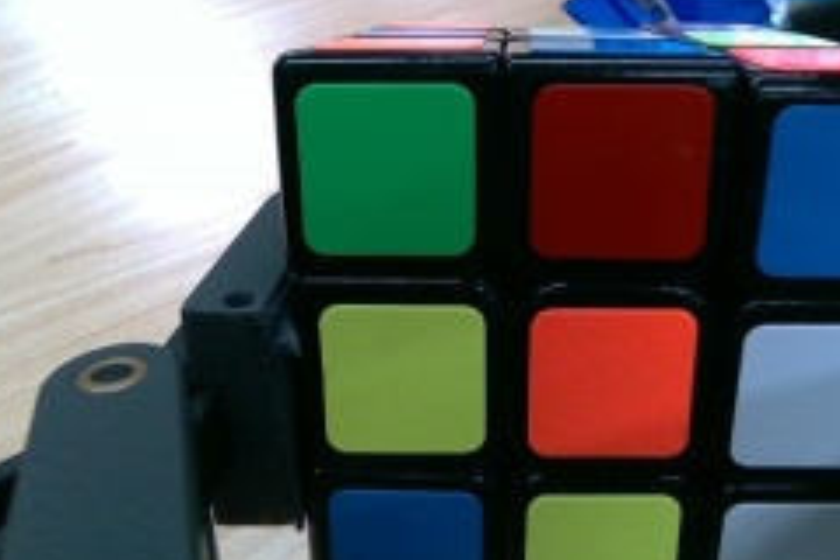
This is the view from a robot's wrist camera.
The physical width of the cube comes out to 16 mm.
